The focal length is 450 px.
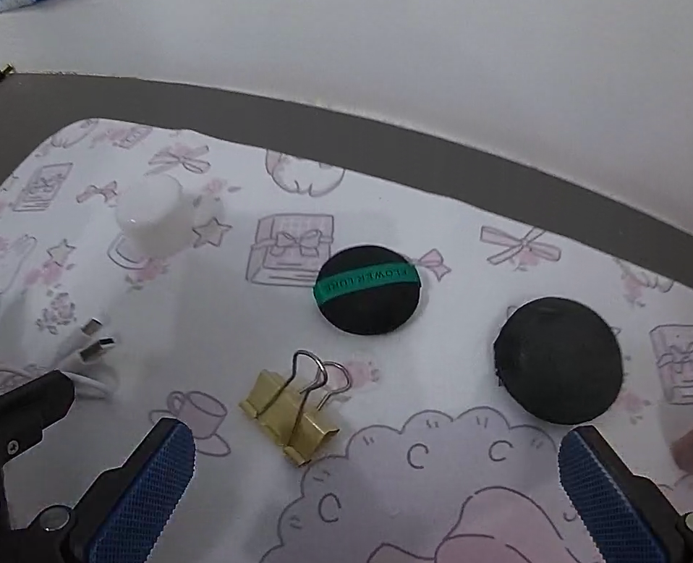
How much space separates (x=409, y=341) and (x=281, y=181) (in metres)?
0.107

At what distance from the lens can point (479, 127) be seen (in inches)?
8.97

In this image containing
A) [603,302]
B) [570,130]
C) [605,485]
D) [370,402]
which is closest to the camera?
[605,485]

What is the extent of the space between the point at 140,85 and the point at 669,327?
375 millimetres

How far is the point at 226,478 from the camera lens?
0.140 metres

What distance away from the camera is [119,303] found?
7.17 inches

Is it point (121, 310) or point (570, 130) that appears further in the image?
point (570, 130)

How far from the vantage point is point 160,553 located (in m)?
0.124

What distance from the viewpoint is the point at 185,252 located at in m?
0.197

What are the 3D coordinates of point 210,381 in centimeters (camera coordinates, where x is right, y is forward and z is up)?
(-5.2, 16.2, -3.8)

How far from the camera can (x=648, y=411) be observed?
0.483 feet

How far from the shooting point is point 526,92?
7.78 inches

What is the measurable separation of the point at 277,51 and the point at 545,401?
23.4 cm

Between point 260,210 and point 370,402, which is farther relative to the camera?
point 260,210

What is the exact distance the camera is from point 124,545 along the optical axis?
0.068 meters

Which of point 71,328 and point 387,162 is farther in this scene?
point 387,162

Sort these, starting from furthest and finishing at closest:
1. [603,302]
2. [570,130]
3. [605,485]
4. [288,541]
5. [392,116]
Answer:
[392,116] → [570,130] → [603,302] → [288,541] → [605,485]

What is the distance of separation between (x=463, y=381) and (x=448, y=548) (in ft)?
0.204

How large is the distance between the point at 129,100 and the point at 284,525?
29.5 centimetres

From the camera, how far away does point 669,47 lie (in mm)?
139

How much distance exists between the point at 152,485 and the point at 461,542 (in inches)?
3.93

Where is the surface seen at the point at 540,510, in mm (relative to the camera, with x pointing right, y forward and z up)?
(66, 130, -80)

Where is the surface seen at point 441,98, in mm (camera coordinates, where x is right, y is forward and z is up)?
(50, 223, 99)
